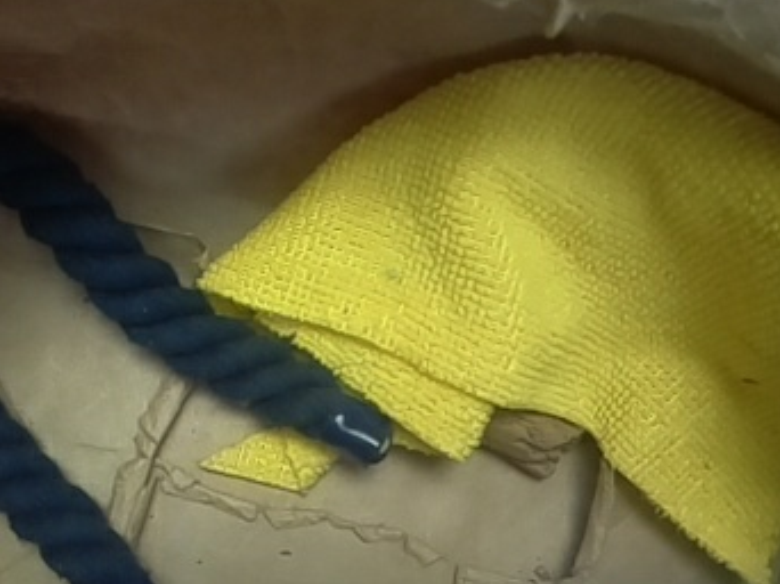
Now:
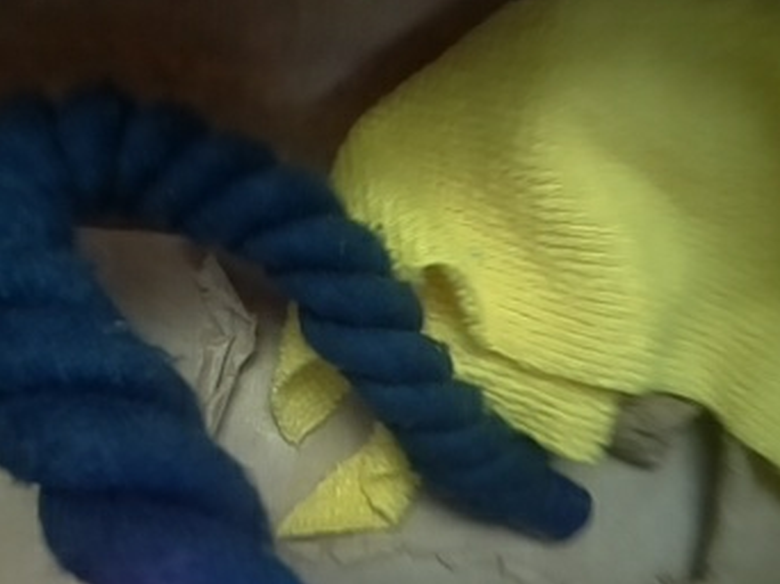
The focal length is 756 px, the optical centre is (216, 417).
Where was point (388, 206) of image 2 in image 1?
[335, 222]
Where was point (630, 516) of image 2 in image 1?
[519, 516]
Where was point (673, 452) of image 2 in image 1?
[561, 467]
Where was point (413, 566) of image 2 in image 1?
[330, 533]
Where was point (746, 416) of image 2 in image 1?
[617, 443]
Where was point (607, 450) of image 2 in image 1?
[504, 457]
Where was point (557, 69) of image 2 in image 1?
[487, 138]
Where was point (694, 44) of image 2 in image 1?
[597, 133]
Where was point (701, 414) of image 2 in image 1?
[583, 437]
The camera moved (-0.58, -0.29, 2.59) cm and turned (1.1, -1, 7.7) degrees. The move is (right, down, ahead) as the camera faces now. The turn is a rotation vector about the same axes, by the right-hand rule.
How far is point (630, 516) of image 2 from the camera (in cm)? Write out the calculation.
Match in image 1: (519, 516)
Lens distortion: too large to triangulate
Depth by eye ≈ 14.1 cm
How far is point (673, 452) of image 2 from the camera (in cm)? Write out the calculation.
Match in image 1: (561, 467)
Lens distortion: too large to triangulate
Depth by eye ≈ 13.9 cm
